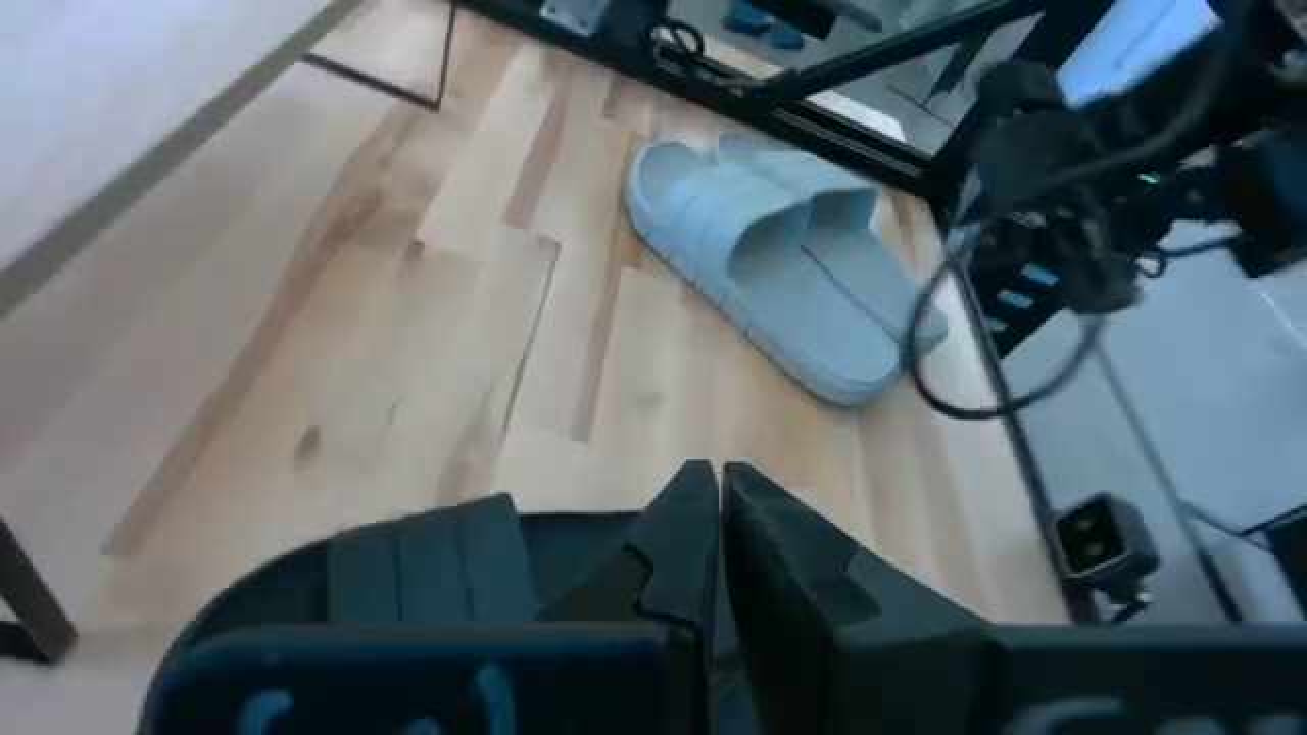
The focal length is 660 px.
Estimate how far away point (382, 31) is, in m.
0.56
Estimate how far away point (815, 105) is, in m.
0.77
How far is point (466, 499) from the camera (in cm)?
32.1
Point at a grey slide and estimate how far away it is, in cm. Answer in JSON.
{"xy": [719, 221], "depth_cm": 46.9}
